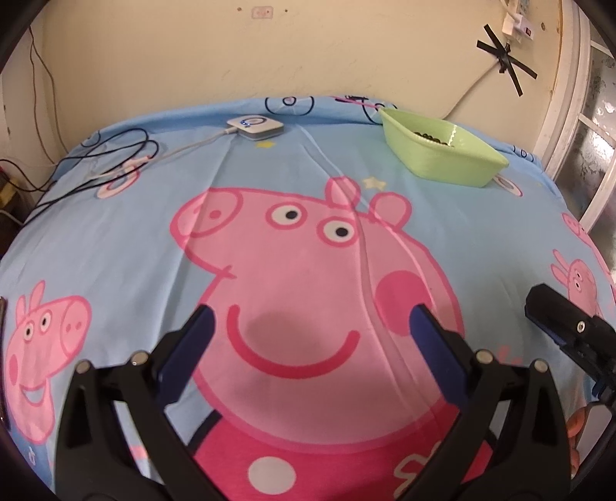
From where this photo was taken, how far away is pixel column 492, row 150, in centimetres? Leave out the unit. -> 25.9
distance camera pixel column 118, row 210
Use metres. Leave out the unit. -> 0.189
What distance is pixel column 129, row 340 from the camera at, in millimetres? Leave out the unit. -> 107
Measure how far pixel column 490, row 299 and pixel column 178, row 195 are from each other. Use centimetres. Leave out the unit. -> 29.5
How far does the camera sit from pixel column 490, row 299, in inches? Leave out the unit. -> 5.6
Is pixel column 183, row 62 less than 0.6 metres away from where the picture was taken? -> yes
